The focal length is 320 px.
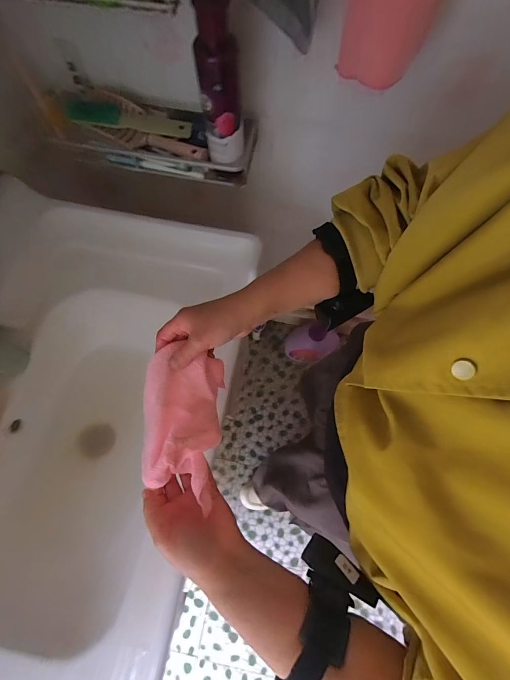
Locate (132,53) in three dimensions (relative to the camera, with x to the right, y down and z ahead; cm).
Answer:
(-20.4, -47.9, 53.2)

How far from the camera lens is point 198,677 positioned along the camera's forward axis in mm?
1036

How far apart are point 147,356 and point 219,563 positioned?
49.4 cm

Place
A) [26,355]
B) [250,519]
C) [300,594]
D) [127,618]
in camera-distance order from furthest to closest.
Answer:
1. [250,519]
2. [26,355]
3. [127,618]
4. [300,594]

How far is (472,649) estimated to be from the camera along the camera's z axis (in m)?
0.17

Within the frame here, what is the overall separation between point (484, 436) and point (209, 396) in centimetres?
25.4

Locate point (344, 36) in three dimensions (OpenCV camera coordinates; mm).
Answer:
(119, -403, 422)

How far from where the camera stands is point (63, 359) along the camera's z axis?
61.7 cm

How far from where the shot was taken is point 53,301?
0.56m

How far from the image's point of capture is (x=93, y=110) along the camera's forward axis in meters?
0.55

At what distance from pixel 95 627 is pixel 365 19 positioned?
92.6cm

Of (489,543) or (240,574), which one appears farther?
(240,574)

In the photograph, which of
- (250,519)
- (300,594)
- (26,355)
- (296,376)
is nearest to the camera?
(300,594)

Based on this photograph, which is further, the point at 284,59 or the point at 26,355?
the point at 26,355

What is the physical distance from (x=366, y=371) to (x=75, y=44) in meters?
0.70

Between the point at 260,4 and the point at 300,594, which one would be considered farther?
the point at 260,4

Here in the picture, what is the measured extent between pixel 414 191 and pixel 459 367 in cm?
18.1

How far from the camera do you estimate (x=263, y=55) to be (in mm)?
433

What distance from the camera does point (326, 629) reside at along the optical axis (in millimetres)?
262

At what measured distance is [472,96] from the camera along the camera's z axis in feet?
1.64

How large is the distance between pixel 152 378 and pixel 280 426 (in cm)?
98.8

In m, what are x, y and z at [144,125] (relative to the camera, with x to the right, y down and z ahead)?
(-0.193, -0.376, 0.557)

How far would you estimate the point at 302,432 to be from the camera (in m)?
1.27
